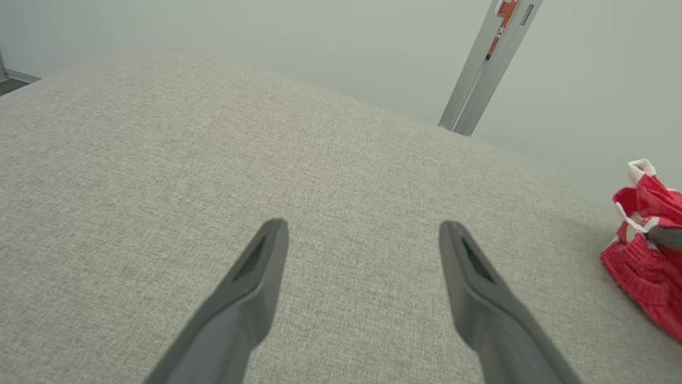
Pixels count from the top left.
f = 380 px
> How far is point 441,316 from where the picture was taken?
approx. 222 millimetres
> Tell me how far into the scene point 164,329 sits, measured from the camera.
approx. 181 millimetres
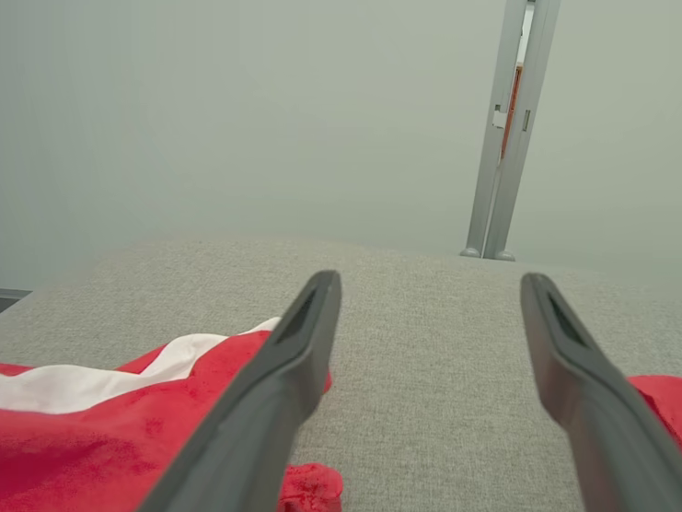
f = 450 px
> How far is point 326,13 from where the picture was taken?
approx. 705 millimetres
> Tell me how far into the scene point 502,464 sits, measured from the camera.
approx. 243 millimetres
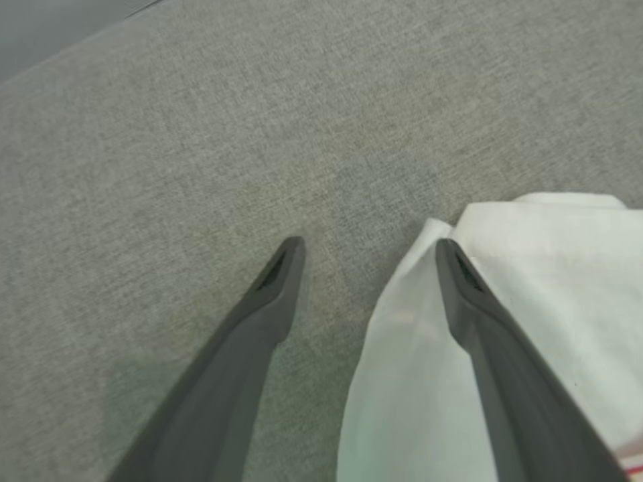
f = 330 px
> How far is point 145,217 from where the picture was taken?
approx. 114 millimetres
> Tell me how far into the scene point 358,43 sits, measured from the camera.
approx. 116 millimetres
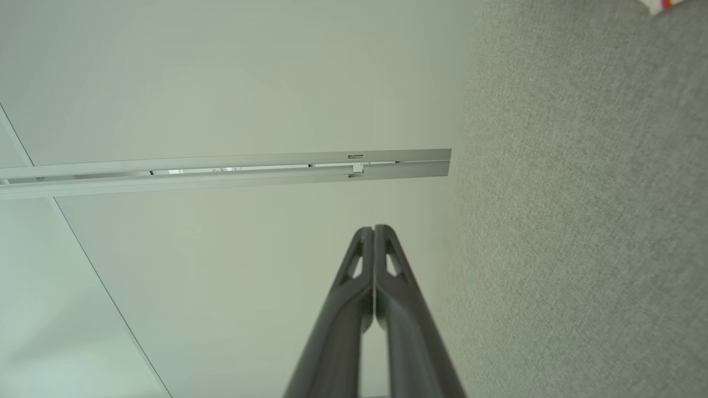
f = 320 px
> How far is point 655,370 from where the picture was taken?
approx. 129 millimetres
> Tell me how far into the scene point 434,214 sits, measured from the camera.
approx. 861 millimetres
